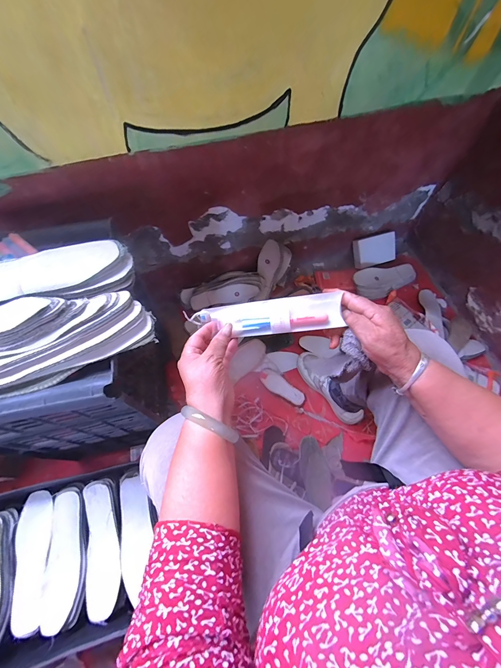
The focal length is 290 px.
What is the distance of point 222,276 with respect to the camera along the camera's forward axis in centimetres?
93.8

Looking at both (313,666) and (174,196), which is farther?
(174,196)

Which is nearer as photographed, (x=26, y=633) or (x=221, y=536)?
(x=221, y=536)

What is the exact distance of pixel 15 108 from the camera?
0.449 meters

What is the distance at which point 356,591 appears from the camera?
222mm

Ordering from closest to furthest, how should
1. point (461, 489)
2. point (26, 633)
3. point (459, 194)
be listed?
point (461, 489) < point (26, 633) < point (459, 194)

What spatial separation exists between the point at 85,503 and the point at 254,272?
0.753m

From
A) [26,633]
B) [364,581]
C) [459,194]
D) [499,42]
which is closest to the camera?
[364,581]

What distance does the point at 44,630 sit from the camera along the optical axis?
1.701 ft

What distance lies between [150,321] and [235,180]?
0.454m

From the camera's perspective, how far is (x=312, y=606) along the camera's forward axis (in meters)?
0.225

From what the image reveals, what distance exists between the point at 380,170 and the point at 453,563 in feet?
3.031

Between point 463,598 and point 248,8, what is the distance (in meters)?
0.725

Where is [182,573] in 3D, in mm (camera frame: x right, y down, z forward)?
(-60, 210, 251)

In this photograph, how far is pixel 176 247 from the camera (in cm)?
79.8

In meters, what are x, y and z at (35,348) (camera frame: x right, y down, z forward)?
(-0.279, 0.019, 0.373)

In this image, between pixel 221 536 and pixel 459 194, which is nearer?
pixel 221 536

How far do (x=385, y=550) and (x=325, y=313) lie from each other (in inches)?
9.75

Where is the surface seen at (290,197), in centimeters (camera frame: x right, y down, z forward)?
(11.0, -37.5, 78.6)

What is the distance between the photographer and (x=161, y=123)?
529mm

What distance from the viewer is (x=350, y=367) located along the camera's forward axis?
1.305 ft

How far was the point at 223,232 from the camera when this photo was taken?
2.675 ft

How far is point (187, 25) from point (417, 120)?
1.932 ft
